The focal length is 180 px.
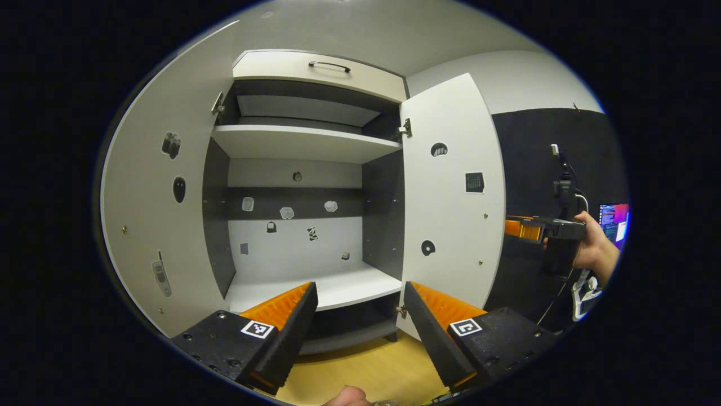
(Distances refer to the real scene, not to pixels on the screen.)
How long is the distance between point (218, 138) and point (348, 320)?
717 millimetres

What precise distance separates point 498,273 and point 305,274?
3.943 feet

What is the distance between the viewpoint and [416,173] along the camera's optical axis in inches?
16.09

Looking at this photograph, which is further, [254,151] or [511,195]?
[511,195]

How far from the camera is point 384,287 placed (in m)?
0.45

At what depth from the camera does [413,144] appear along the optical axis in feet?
1.36

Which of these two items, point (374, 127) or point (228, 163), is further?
point (374, 127)

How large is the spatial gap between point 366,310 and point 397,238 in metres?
0.36

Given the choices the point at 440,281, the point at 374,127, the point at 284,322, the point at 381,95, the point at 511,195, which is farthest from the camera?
the point at 511,195

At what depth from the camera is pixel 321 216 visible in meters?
0.60

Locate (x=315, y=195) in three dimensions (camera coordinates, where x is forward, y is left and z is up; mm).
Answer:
(588, 147, 40)

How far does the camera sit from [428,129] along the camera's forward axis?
36.6 cm

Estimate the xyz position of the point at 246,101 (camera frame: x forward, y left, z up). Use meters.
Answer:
(0.366, 0.332, 0.350)

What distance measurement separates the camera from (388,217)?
1.706 ft

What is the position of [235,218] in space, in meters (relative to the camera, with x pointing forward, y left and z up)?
(0.465, 0.389, -0.045)

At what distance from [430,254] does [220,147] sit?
59.7 cm

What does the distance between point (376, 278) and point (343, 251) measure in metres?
0.18

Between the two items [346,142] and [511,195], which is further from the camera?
[511,195]

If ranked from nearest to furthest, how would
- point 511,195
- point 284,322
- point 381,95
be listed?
point 284,322
point 381,95
point 511,195

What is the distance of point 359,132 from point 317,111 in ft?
0.69

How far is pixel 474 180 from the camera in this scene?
276 millimetres

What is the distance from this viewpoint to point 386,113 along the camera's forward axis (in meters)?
0.52

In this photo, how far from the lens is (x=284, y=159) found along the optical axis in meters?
0.54
